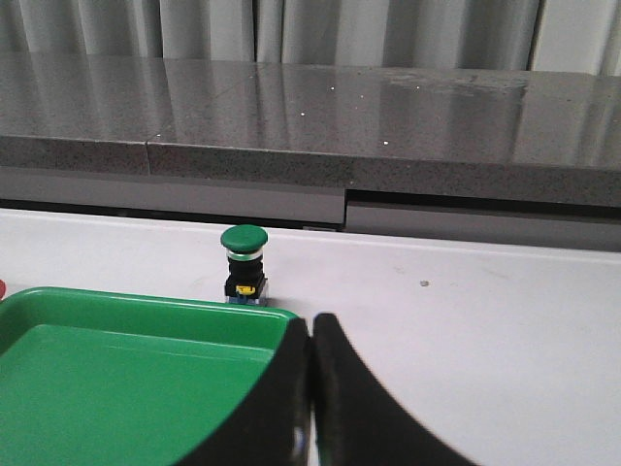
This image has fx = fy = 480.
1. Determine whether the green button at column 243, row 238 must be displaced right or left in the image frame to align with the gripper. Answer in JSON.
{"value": "right"}
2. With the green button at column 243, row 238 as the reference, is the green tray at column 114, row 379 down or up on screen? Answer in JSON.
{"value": "down"}
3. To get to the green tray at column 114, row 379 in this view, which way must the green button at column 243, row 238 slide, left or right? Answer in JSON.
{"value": "left"}
